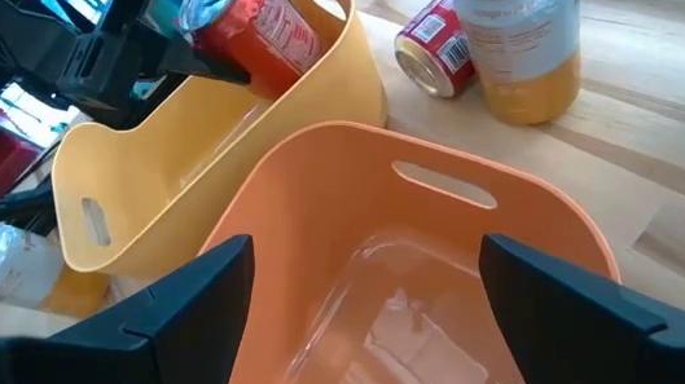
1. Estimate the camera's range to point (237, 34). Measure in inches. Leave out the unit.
10.2
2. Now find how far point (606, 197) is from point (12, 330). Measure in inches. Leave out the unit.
24.4
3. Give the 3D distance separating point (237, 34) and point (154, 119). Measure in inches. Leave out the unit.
7.5
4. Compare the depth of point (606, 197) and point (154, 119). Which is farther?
point (154, 119)
